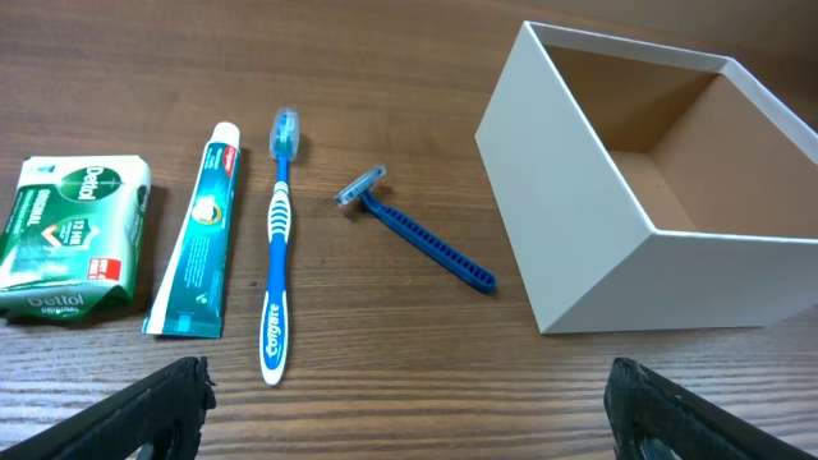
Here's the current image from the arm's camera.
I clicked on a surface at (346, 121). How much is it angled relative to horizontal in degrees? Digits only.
0
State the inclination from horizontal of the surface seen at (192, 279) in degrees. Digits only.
9
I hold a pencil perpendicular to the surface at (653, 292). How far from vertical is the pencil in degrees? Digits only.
89
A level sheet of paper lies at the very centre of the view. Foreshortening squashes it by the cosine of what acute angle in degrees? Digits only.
40
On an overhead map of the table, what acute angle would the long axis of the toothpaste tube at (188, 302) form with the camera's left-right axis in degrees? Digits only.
82
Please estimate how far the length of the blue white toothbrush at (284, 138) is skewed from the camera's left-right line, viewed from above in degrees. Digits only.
81
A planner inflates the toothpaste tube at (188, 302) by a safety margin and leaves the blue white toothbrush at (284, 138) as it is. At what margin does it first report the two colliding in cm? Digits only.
1.8
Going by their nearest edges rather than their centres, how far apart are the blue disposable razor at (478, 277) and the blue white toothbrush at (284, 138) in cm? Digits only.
2.8
